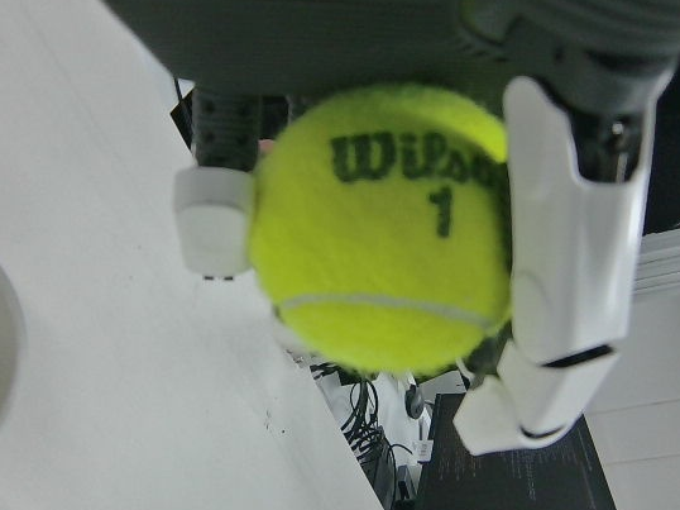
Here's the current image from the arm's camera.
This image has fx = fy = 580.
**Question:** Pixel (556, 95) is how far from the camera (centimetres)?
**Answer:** In this image, the depth of pixel (556, 95) is roughly 7.3 centimetres.

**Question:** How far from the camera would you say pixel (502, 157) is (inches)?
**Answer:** Pixel (502, 157) appears at a camera distance of 3.8 inches.

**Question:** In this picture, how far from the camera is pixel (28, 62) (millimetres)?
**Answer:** The z-distance from the camera to pixel (28, 62) is 387 millimetres.

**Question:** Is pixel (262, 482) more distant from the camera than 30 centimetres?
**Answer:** Yes

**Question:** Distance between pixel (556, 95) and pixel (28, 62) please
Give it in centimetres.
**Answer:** The segment joining pixel (556, 95) and pixel (28, 62) has a length of 40.7 centimetres.

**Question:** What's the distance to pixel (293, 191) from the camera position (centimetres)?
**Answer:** The z-distance from the camera to pixel (293, 191) is 9.9 centimetres.

